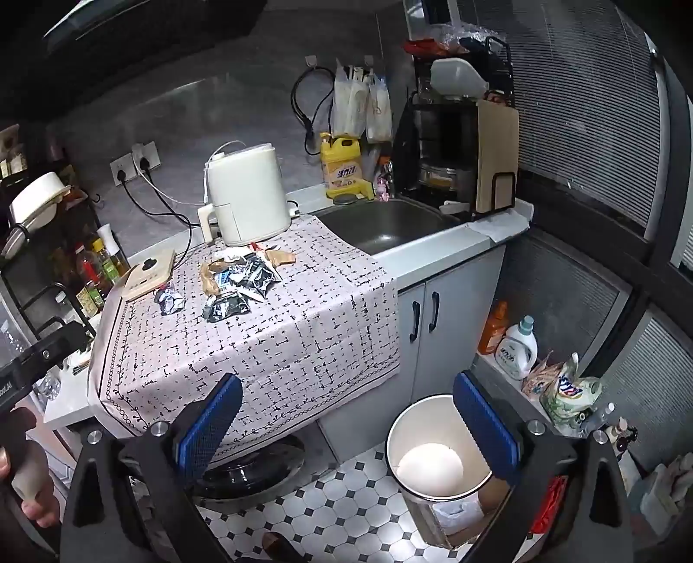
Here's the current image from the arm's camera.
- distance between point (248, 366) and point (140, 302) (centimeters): 40.6
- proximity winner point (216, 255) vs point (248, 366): point (248, 366)
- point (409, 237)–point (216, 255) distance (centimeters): 60.2
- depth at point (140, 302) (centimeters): 54.9
